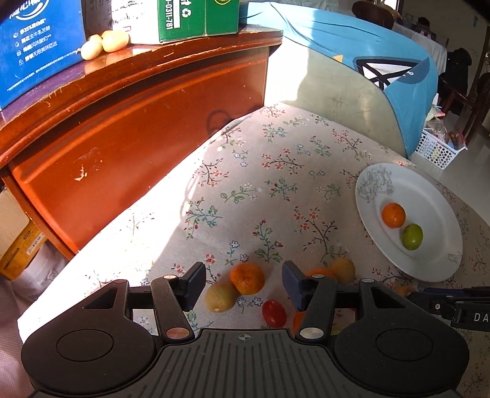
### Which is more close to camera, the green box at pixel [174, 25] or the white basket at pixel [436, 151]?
green box

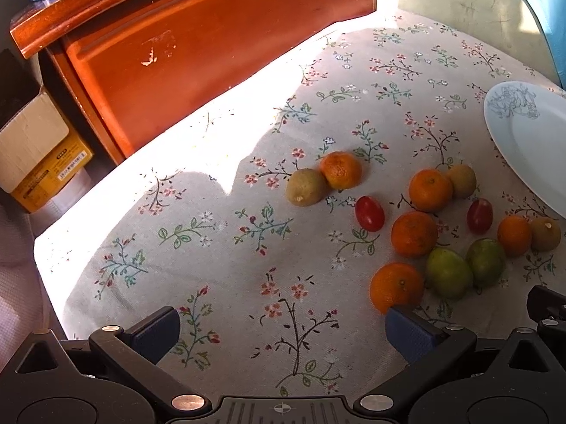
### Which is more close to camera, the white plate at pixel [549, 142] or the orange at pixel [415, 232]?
orange

